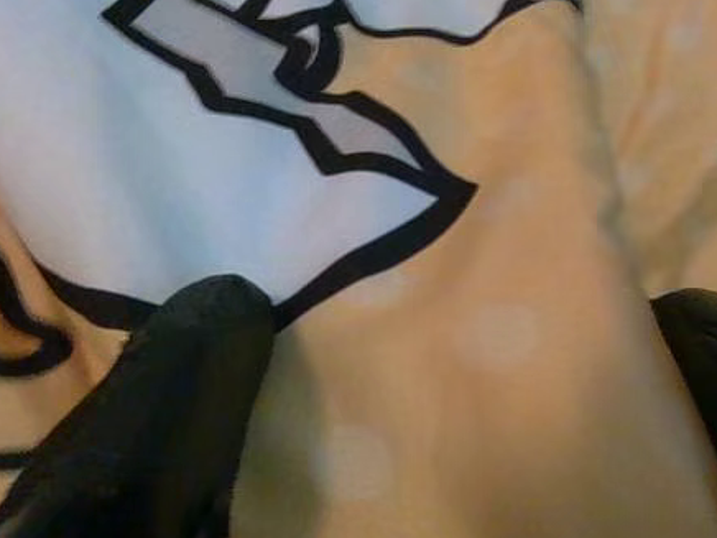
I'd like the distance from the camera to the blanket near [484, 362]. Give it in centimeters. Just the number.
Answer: 9.4
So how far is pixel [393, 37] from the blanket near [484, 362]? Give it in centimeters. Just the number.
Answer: 8.8
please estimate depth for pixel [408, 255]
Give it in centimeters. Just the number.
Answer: 11.0
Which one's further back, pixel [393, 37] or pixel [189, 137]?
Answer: pixel [393, 37]
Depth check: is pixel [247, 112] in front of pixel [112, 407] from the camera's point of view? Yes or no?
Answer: No
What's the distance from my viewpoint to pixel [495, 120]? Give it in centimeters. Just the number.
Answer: 12.4
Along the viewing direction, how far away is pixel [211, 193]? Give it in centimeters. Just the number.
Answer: 11.8
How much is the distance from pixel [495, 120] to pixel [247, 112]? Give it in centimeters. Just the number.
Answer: 4.7
